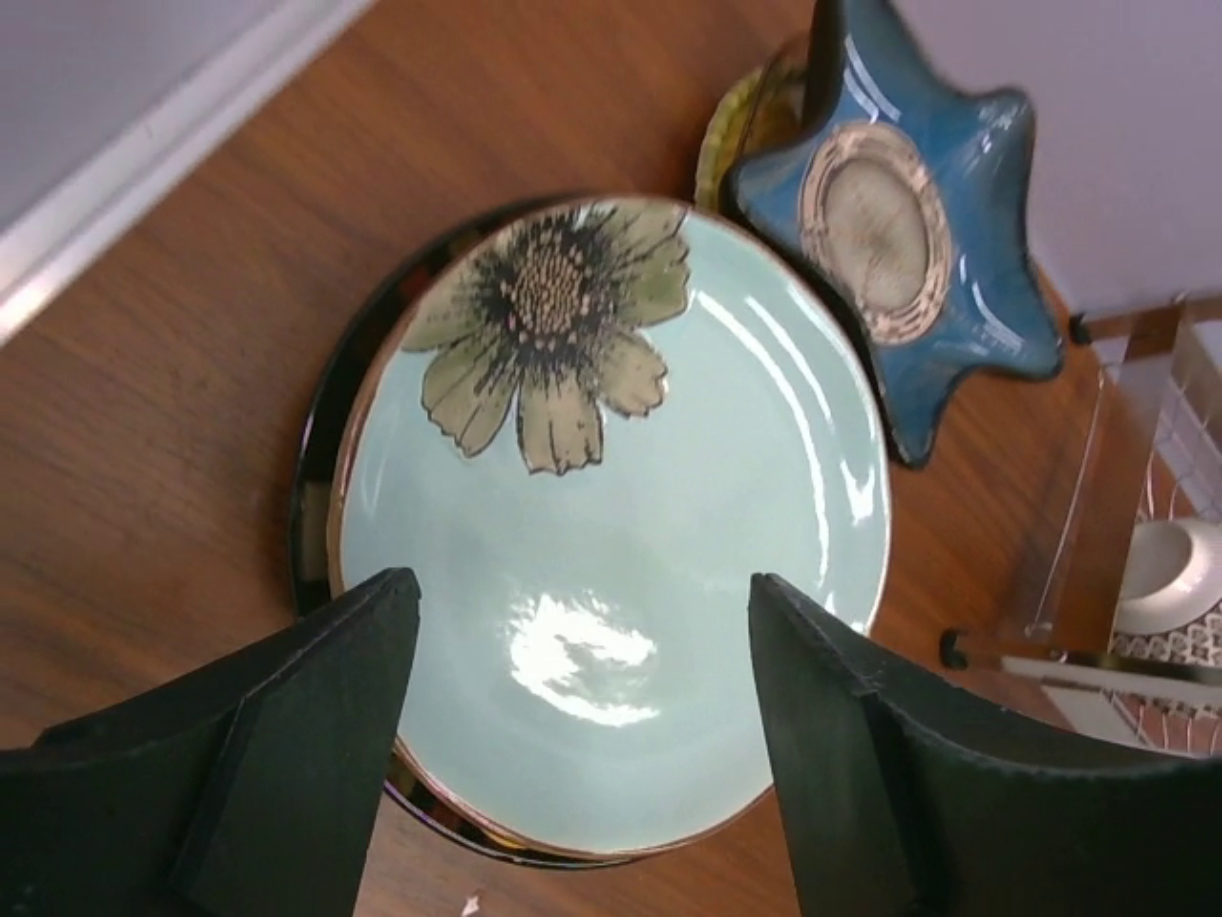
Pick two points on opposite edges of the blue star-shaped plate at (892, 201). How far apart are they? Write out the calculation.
Actual size ≈ 18.1 cm
Opposite edges: (810, 61), (1032, 379)
Apparent size = √((1032 − 810)² + (379 − 61)²) = 388 px
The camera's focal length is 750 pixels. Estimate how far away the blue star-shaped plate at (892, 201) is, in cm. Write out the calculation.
Depth = focal length × actual size / apparent size = 750 × 18.1 / 388 = 35.0 cm
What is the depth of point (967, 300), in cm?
37.5
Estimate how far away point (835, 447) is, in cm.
27.0
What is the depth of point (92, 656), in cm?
21.0
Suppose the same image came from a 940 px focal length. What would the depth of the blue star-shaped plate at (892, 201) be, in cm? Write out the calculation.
Depth = focal length × actual size / apparent size = 940 × 18.1 / 388 = 43.9 cm
